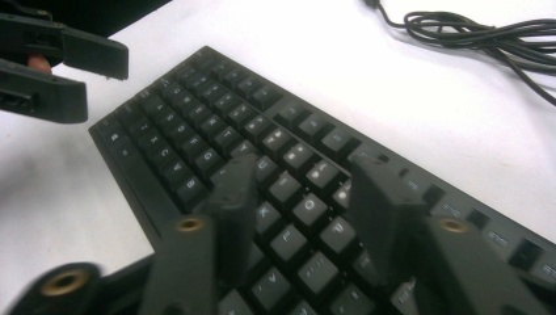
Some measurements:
**Question:** How far does the camera sit from point (20,194) in cm? Return JSON.
**Answer:** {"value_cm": 22.8}

**Question:** how far is point (472,175) from point (135,19) in real life
Use cm. Return JSON.
**Answer:** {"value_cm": 49.1}

**Question:** Compare point (135,25) with point (135,19): which one is closer to the camera? Return JSON.
**Answer:** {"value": "point (135,25)"}

